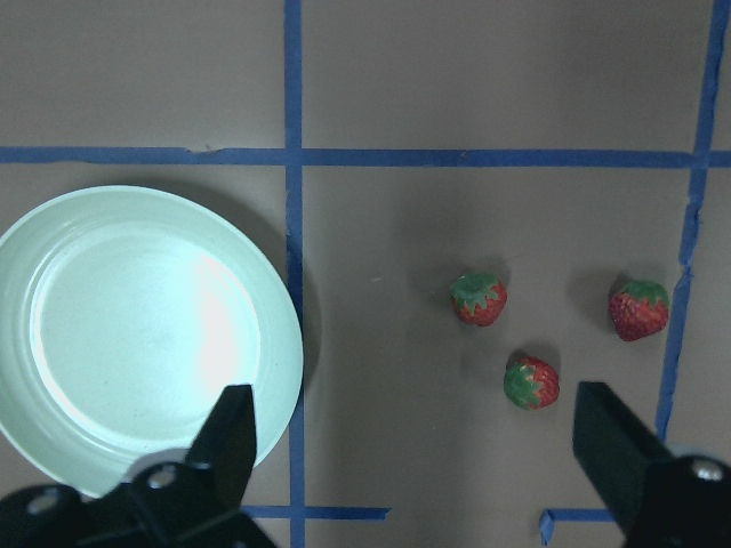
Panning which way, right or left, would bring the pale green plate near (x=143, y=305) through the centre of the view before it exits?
Left

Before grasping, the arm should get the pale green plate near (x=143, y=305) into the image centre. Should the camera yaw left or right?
Left

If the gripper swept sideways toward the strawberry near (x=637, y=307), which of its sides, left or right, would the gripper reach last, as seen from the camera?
Right

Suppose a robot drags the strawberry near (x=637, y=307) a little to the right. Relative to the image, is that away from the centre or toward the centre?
Away from the centre

